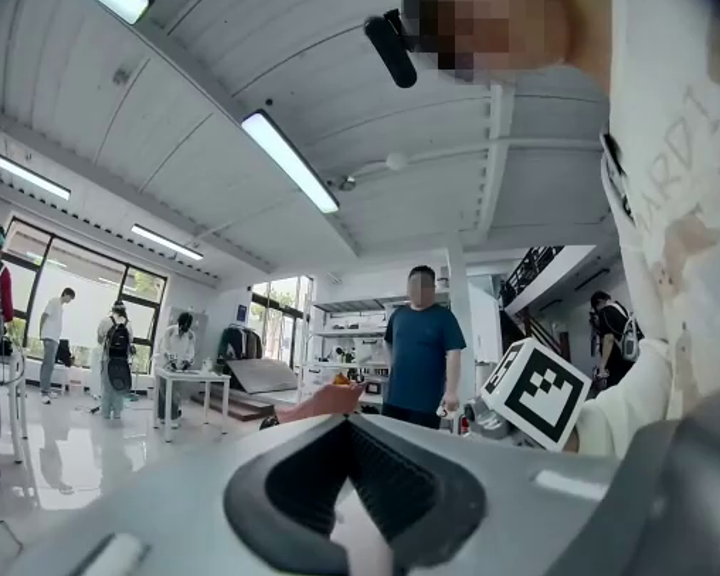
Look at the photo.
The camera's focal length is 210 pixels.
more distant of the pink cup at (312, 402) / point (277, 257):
Point (277, 257).
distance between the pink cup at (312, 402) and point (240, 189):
2.4 metres.
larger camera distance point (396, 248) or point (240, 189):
Point (396, 248).
